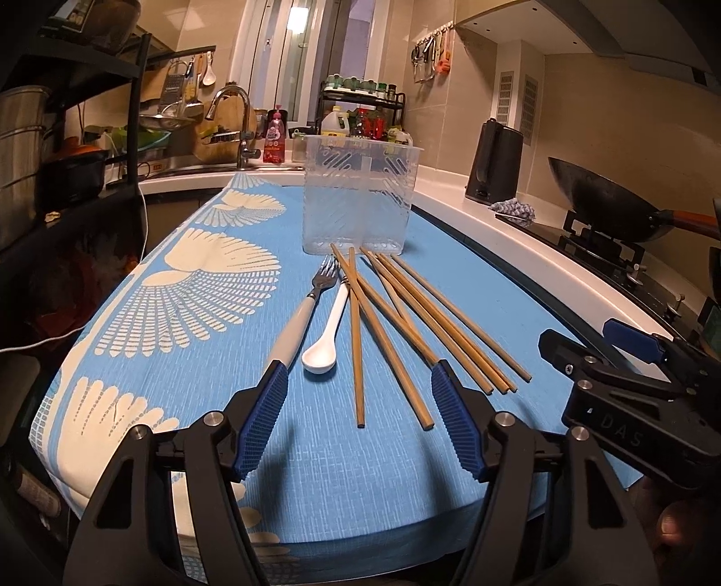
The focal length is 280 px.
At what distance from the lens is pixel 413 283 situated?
0.32 m

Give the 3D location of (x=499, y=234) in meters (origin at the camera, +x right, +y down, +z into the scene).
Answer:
(0.221, -0.095, 0.398)

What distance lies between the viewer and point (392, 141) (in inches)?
44.44

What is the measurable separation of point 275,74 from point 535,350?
155.7 cm

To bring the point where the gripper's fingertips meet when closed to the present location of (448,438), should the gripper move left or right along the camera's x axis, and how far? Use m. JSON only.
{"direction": "right", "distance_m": 0.051}

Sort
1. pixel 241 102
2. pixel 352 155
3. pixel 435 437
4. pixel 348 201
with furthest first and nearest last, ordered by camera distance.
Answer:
pixel 241 102 → pixel 348 201 → pixel 352 155 → pixel 435 437

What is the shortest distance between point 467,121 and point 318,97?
68.7 centimetres

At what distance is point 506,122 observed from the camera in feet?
2.64

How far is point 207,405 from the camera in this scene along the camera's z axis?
139 millimetres

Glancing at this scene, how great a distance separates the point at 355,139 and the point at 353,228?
117mm

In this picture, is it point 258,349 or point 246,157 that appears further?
point 246,157

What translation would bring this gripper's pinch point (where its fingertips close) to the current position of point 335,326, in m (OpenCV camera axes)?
(-0.019, -0.009, 0.086)

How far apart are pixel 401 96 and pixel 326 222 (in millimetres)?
1168

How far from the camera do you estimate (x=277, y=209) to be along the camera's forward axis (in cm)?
52.5

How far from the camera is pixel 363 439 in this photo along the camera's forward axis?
0.450 ft

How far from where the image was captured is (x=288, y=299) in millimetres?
255

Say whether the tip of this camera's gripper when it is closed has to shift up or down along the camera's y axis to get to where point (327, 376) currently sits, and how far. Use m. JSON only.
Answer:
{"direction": "down", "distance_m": 0.021}

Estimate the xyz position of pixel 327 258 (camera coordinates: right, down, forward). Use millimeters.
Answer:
(-42, -44, 344)

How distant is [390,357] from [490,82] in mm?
1196

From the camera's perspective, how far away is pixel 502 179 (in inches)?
25.32

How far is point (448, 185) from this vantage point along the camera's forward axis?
985mm

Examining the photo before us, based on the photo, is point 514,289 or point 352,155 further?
point 514,289

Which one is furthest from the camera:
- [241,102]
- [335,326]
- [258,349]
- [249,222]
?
[241,102]

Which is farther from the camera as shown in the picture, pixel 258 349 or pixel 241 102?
pixel 241 102

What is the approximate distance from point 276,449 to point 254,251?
10.66 inches

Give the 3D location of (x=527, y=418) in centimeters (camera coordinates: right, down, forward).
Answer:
(11.8, 8.8, 15.5)

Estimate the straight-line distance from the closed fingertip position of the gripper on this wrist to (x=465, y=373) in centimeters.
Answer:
10.3
